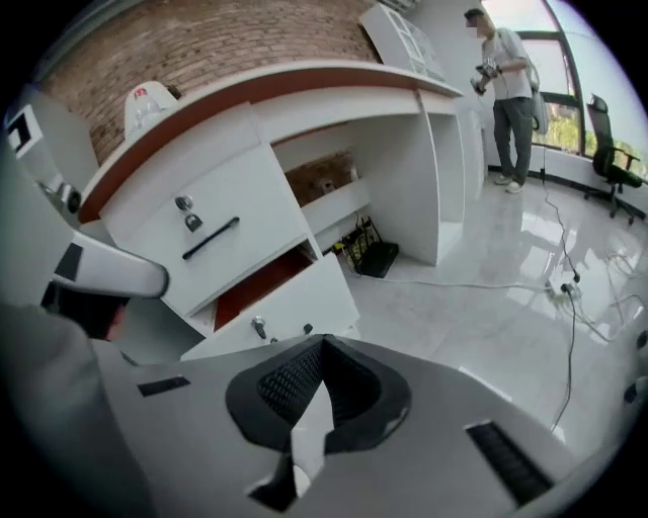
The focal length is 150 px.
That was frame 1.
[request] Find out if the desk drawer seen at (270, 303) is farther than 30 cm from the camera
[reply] No.
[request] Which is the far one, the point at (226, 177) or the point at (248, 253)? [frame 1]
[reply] The point at (248, 253).
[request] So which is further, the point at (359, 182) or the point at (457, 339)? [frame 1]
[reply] The point at (359, 182).
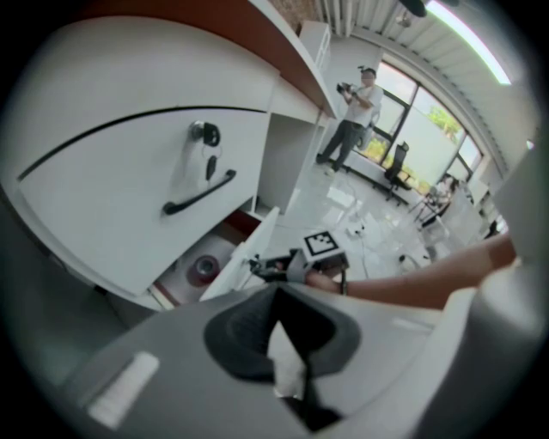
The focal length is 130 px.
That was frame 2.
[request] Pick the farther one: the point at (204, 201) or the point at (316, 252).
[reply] The point at (316, 252).
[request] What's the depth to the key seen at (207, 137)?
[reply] 9.5 cm.
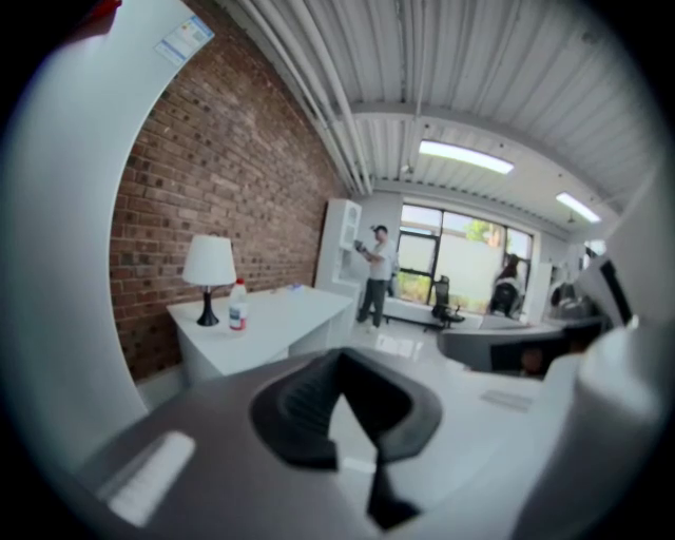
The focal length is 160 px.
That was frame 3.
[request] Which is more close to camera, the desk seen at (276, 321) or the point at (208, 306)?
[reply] The point at (208, 306).
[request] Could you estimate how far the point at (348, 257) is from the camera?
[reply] 301.6 cm.
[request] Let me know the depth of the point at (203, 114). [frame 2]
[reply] 9.7 cm.
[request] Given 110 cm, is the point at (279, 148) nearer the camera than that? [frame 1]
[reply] Yes.
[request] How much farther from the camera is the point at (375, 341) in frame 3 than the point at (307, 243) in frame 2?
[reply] 190.6 cm.
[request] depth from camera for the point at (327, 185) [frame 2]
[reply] 157.6 cm.
